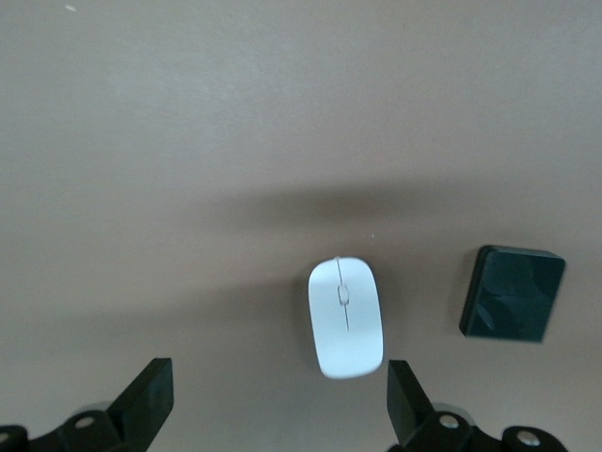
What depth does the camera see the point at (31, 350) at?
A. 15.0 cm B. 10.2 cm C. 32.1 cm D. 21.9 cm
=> C. 32.1 cm
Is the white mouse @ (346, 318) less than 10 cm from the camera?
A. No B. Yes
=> A. No
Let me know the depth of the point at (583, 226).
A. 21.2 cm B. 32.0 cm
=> B. 32.0 cm
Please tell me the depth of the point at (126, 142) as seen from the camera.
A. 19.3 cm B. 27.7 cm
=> B. 27.7 cm
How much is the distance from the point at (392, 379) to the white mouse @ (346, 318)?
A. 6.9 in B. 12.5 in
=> A. 6.9 in
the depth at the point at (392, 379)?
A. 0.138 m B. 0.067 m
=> A. 0.138 m
